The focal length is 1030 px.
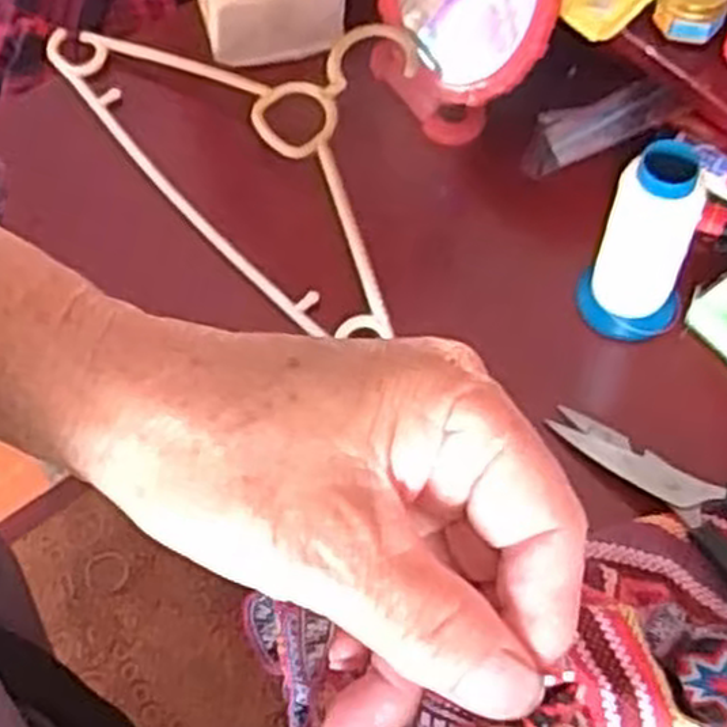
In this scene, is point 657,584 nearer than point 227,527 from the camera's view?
No

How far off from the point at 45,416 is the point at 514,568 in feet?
0.342

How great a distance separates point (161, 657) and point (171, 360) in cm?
62.9

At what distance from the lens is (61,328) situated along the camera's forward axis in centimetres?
22.1

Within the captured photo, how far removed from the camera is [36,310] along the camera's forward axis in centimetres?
22.4

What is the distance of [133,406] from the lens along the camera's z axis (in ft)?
0.683

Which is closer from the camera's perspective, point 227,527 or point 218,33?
point 227,527

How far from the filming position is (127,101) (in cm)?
72.2

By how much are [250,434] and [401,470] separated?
0.108 feet

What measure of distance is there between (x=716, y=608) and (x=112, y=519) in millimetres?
512

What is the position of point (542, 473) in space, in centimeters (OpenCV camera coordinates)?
(3.9, 2.4, 21.9)

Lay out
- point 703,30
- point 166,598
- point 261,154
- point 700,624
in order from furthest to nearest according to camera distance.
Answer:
point 166,598, point 261,154, point 703,30, point 700,624

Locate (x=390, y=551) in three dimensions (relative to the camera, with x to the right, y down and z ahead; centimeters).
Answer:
(0.6, 3.9, 20.8)

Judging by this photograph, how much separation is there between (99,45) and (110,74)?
2.8 cm

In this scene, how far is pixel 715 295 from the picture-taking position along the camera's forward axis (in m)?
0.602

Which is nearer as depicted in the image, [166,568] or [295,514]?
[295,514]

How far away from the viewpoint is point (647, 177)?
1.759 feet

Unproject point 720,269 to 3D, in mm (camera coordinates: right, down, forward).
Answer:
(216, -56, 621)

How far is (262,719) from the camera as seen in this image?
750 millimetres

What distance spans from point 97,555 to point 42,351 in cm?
65.0

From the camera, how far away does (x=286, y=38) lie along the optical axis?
2.382ft

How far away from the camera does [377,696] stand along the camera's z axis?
237 mm

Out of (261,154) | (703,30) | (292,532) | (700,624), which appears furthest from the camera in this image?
(261,154)
